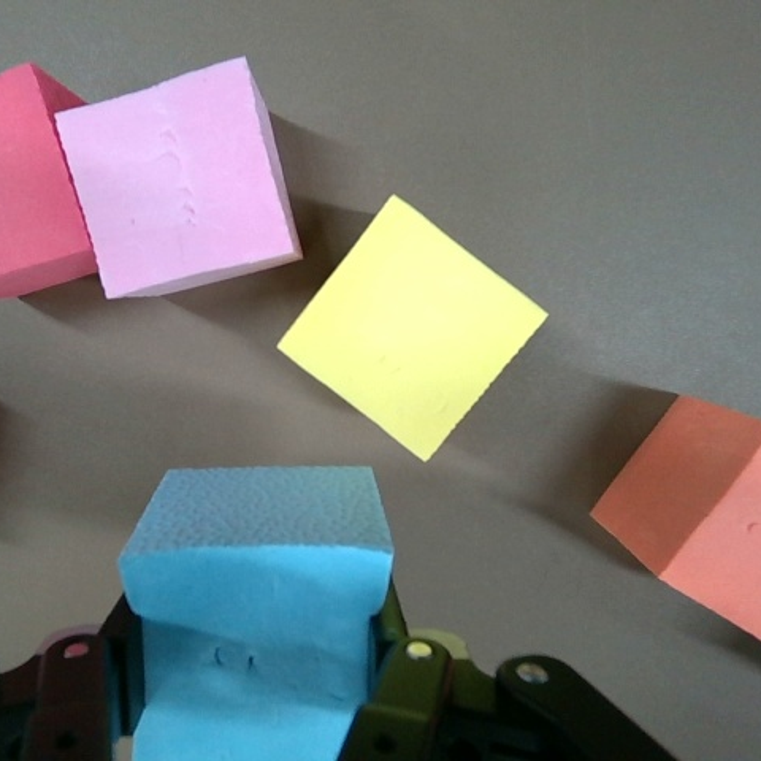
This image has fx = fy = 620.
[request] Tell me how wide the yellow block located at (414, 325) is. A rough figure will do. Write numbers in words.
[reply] fifty-nine millimetres
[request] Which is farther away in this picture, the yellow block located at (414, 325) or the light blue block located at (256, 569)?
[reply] the yellow block
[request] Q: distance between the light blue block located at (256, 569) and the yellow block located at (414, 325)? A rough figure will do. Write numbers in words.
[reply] ninety-eight millimetres
